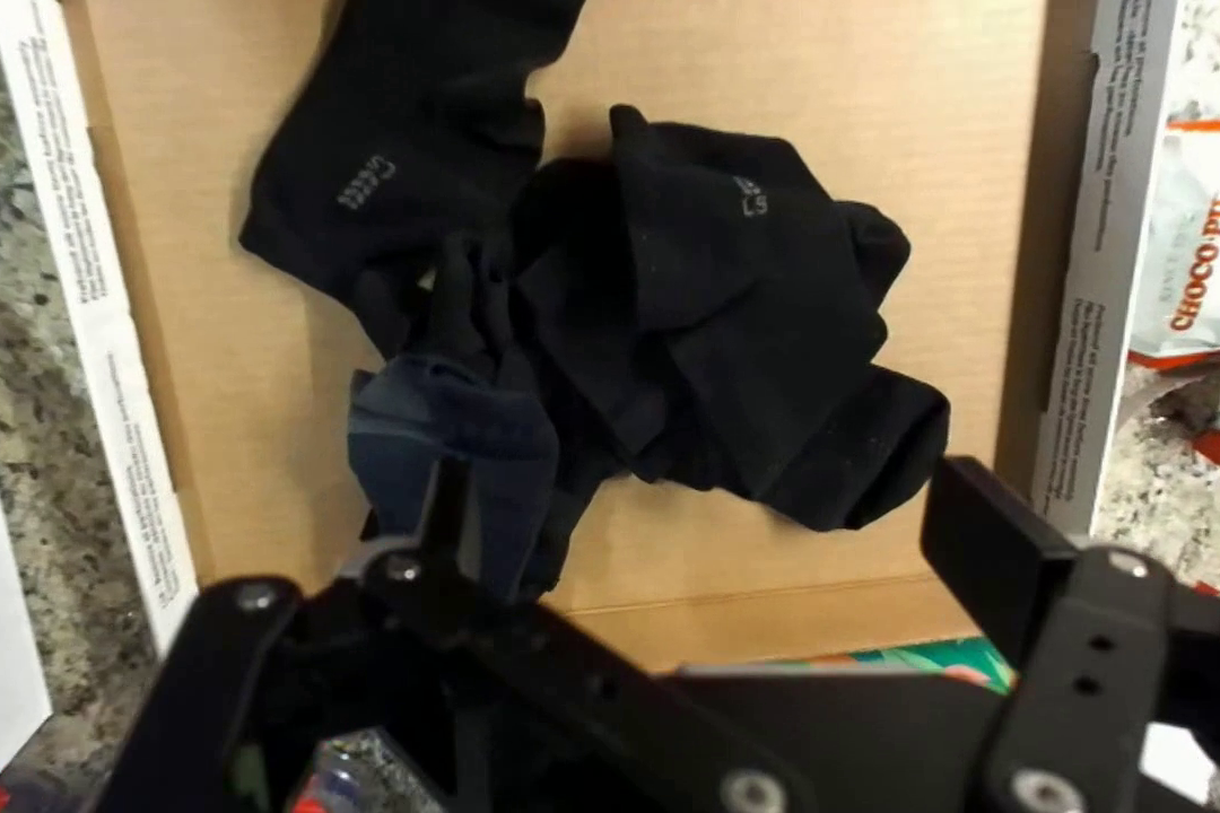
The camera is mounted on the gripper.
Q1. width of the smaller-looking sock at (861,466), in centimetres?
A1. Approx. 5.0 centimetres.

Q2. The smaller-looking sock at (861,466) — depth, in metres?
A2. Approx. 0.347 metres.

